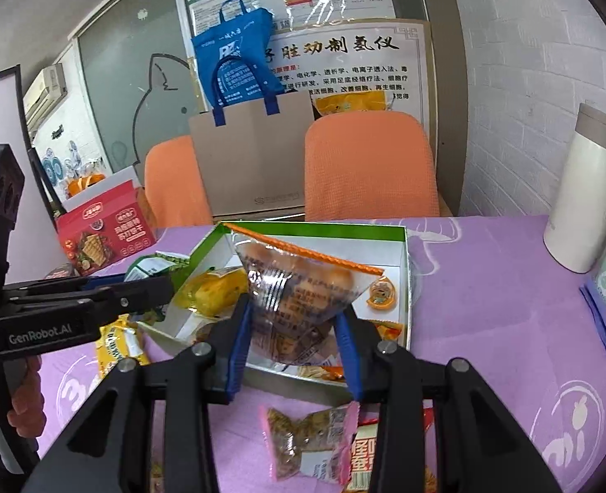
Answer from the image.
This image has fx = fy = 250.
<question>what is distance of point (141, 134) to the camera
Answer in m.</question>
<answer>Roughly 1.069 metres.</answer>
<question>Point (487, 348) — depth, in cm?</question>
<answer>Looks like 21.1 centimetres.</answer>
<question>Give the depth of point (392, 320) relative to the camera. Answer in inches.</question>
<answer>It's about 10.8 inches away.</answer>
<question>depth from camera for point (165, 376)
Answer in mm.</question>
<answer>Approximately 66 millimetres.</answer>
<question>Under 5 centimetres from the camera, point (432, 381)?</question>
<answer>no</answer>
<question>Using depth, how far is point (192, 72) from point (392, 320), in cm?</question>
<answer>The distance is about 113.9 centimetres.</answer>
